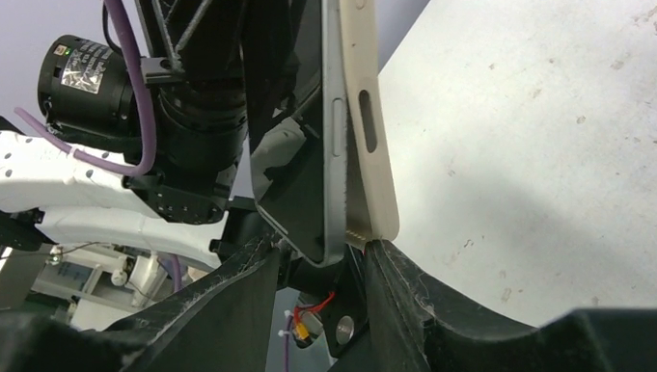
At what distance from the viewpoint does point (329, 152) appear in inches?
4.84

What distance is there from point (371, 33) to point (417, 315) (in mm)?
77

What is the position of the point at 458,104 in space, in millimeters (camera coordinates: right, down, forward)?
(140, -88, 452)

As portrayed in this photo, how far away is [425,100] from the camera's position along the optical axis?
1.681 feet

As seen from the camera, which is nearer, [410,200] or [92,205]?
[92,205]

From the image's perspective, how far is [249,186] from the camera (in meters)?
0.733

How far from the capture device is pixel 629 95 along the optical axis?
0.292 m

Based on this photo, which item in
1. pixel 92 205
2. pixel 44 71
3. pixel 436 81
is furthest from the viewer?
pixel 436 81

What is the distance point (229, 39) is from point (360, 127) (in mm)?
75

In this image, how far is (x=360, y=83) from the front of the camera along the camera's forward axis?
0.118 metres

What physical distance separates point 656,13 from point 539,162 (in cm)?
13.0

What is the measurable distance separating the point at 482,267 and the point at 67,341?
0.340 m

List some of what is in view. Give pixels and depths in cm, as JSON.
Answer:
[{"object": "cream case", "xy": [370, 126], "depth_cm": 12.3}, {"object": "dark phone", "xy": [308, 136], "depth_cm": 13.1}]

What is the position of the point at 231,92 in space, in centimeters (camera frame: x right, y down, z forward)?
(-5.2, -5.0, 22.4)

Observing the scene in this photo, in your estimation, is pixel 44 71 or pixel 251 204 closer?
pixel 44 71

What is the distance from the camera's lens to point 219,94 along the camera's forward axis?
22.5 cm

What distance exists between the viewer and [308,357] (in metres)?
0.489

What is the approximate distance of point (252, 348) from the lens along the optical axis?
103 millimetres
